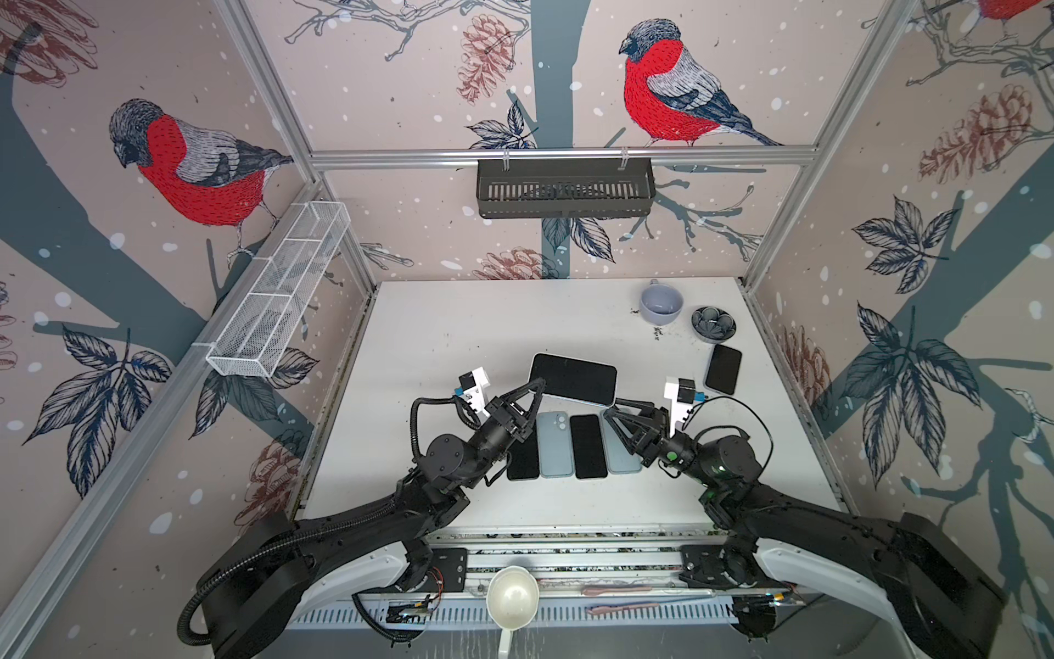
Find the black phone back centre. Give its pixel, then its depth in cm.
(588, 451), 89.1 cm
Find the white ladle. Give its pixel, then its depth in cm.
(512, 592), 71.4 cm
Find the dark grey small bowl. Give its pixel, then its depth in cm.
(712, 324), 111.7 cm
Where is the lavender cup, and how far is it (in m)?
(661, 304), 1.146 m
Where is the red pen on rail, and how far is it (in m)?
(601, 609), 0.679 m
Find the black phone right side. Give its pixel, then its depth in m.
(723, 374), 1.017 m
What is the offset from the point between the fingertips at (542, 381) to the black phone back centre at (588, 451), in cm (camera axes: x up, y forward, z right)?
-18.9, 20.2, 10.5
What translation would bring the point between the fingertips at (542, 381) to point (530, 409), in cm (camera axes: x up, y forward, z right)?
-4.1, -3.7, -2.0
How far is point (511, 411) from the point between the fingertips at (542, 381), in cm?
7.7
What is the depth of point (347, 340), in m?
1.176
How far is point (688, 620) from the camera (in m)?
0.700
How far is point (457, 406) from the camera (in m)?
0.671
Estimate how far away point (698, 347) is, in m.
1.091
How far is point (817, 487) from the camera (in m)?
0.855
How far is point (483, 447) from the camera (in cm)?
63.0
